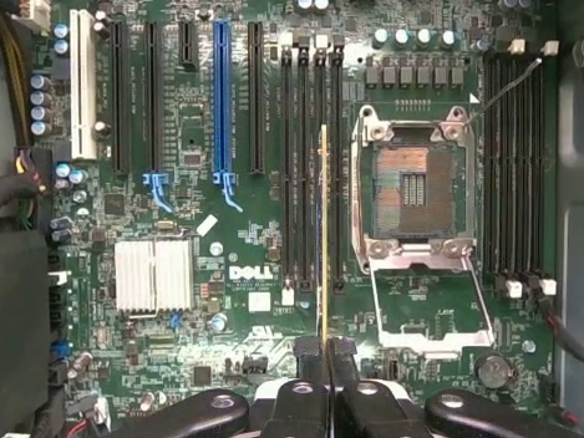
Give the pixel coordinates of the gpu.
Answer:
[324,224]

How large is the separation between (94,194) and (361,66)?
0.593ft

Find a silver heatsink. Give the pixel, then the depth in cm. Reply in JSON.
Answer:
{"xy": [155, 275], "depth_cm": 29.7}

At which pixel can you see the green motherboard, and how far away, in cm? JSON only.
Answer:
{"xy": [193, 327], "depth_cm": 30.5}

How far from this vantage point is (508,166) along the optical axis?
29.8 cm

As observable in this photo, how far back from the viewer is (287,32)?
0.959ft

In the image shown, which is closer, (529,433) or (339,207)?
(529,433)

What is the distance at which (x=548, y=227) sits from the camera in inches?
11.96

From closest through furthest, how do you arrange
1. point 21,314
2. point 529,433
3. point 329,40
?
point 529,433 → point 21,314 → point 329,40

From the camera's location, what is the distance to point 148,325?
0.305 metres

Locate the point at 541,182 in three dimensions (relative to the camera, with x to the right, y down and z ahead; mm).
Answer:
(154, -23, 298)

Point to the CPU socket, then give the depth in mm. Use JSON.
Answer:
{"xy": [415, 191], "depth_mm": 299}

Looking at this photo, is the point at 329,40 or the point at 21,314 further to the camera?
the point at 329,40

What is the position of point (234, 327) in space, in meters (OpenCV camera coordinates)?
(-0.035, 0.067, 0.306)

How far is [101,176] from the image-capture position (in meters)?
0.299

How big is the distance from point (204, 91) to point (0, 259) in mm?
143

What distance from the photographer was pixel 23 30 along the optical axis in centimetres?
27.9

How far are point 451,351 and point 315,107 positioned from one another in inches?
6.21

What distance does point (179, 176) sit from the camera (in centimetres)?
29.9

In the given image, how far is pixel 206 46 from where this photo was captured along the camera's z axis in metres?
0.294

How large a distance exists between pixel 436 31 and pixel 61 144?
0.237 m
